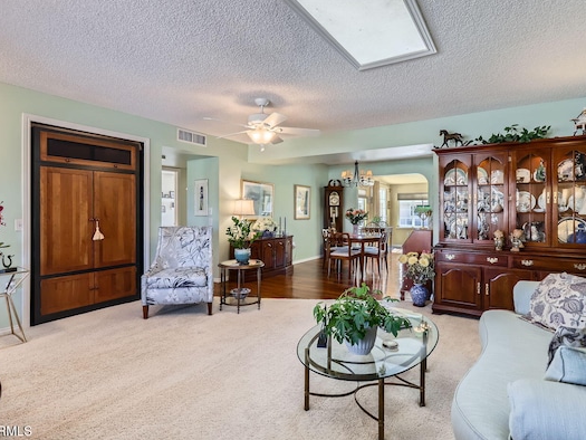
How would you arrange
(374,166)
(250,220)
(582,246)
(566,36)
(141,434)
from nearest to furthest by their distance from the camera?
(141,434), (566,36), (582,246), (250,220), (374,166)

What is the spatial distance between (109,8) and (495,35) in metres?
2.61

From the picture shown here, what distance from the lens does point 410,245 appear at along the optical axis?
510cm

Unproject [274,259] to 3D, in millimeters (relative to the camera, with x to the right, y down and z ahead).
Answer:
(-345, 751, 6334)

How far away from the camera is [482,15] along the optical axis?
2.04 m

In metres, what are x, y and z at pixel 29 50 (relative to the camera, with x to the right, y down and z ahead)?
(-2.10, -1.36, 2.74)

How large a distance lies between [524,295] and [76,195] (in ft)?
15.5

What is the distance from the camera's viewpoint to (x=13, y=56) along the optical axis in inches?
112

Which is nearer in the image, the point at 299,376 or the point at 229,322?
the point at 299,376

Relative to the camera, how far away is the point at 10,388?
7.95ft

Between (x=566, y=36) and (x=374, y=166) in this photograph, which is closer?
(x=566, y=36)

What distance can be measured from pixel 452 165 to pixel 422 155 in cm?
135

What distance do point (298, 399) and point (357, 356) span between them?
53 cm

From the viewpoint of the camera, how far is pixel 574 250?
131 inches

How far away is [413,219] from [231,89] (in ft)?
30.5

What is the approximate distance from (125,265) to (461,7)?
15.2 ft

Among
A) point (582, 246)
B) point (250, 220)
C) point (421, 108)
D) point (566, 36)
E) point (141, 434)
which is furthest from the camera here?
point (250, 220)

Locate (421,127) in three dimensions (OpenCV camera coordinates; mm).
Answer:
(1815, -1299, 4527)

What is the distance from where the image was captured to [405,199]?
37.6 ft

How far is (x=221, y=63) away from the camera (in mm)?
2852

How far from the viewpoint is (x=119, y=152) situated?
4.47m

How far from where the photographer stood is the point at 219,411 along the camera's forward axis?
6.83 ft

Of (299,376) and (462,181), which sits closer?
(299,376)
